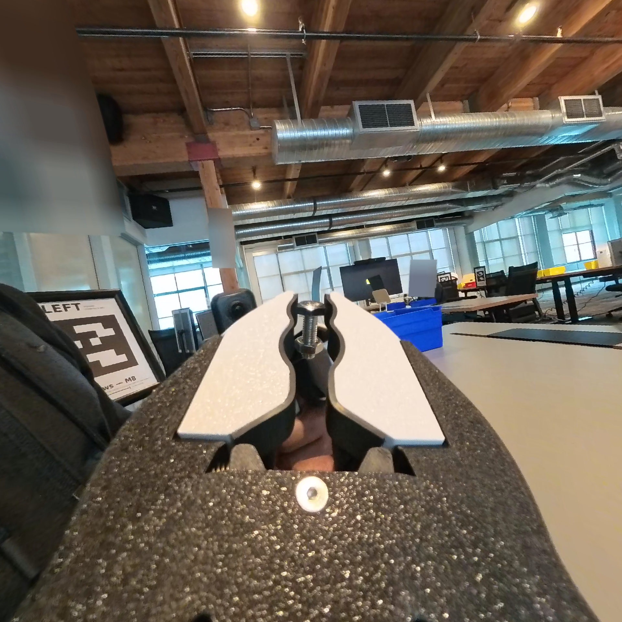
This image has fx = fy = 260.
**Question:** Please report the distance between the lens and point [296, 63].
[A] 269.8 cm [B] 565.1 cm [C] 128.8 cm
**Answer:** A

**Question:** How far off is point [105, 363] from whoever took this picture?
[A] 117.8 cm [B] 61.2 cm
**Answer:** B

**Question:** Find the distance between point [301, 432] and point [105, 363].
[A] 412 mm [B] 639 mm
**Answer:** B

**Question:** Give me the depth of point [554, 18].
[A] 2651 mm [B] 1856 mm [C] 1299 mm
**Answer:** A

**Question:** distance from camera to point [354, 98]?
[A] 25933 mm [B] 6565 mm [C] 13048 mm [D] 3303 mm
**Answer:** D

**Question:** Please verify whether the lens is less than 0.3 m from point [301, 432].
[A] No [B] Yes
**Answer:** B

